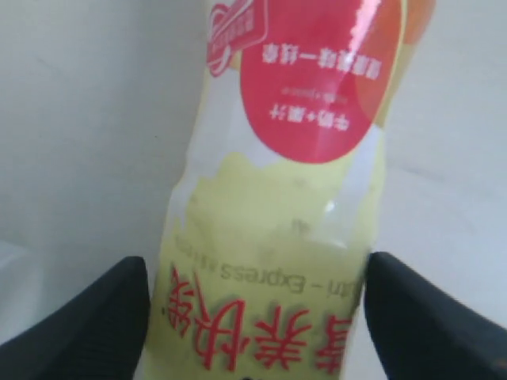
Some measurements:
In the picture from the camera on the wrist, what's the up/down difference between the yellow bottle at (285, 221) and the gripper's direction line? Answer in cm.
3.4 cm up.
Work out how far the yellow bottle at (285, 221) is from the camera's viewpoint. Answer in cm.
8.7 cm.
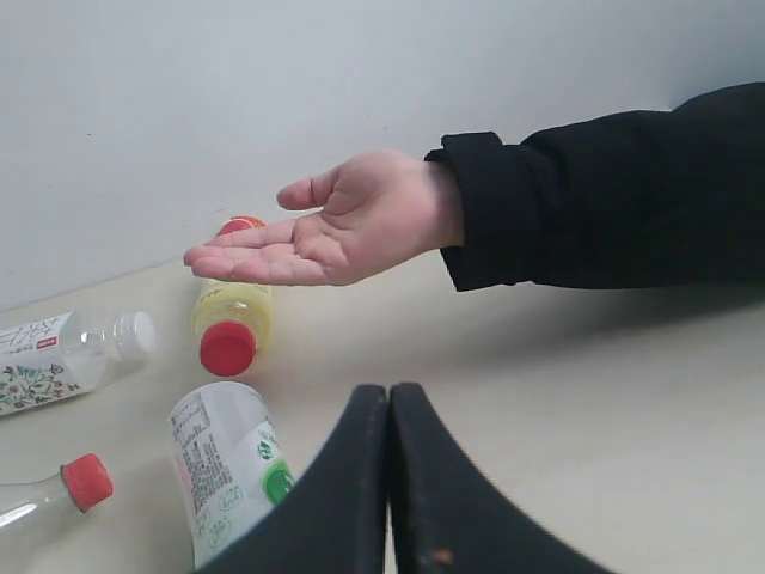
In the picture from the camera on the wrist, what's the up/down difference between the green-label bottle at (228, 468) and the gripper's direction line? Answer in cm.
13.1 cm down.
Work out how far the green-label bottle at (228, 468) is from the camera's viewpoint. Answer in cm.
30.6 cm.
